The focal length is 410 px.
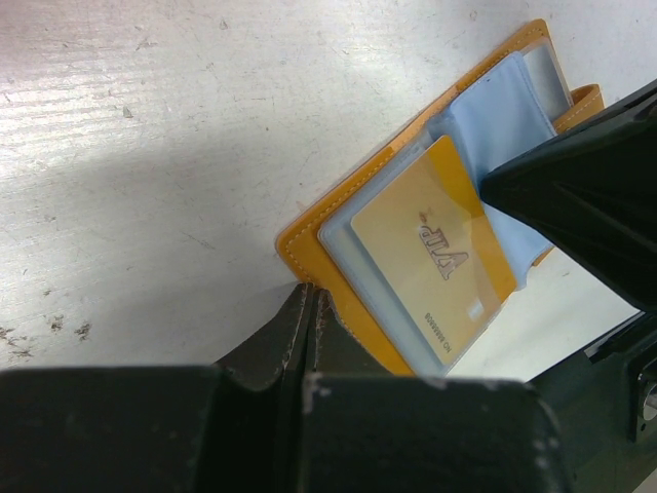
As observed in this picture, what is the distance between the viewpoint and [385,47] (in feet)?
0.489

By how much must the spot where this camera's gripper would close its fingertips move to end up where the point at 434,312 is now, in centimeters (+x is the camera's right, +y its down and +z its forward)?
(5.1, 0.9, 2.2)

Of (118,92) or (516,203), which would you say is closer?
(118,92)

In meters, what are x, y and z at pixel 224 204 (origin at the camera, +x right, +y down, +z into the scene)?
(-0.034, -0.015, 0.133)

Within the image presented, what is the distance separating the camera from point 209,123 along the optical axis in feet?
0.413

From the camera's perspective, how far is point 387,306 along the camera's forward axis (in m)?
0.161

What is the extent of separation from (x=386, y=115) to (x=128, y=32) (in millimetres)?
90

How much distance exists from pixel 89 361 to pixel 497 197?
0.159 meters

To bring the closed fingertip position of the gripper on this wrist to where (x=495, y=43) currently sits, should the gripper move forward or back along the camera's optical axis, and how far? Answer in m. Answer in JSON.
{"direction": "forward", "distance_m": 0.024}

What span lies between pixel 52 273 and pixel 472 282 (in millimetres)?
157

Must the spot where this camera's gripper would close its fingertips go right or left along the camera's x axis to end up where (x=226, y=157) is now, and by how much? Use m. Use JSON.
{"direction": "left", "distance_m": 0.027}

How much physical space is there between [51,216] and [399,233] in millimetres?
115

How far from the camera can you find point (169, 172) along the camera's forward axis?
12.3cm

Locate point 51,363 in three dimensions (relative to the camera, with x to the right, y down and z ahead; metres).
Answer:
(-0.081, 0.033, 0.118)

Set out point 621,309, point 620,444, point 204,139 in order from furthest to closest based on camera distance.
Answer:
1. point 620,444
2. point 621,309
3. point 204,139

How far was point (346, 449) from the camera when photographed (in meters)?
0.030

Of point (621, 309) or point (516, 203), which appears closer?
point (516, 203)

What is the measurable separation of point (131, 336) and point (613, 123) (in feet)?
0.532

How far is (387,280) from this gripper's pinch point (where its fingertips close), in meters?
0.031

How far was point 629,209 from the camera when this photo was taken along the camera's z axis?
0.126 m

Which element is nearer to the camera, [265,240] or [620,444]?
[265,240]

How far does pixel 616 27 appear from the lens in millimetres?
209

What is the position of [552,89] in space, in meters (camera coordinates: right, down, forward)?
(0.106, -0.076, 0.187)

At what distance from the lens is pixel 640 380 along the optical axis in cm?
28.4

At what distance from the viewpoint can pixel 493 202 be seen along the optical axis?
0.553 feet

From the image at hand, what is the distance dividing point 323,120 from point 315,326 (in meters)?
0.077

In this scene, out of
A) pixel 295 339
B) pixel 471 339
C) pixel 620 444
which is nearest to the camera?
pixel 295 339
